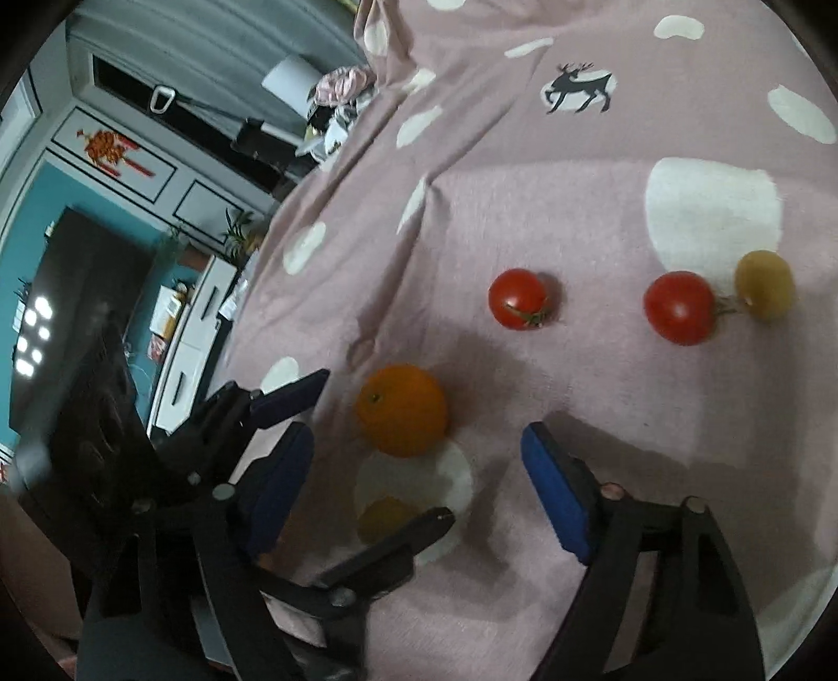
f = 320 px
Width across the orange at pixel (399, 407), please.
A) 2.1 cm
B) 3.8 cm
B
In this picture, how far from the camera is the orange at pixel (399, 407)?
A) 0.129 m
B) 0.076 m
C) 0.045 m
A
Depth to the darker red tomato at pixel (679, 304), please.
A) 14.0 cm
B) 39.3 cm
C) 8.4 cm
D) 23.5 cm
C
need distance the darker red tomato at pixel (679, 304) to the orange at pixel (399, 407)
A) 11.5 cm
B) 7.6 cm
A
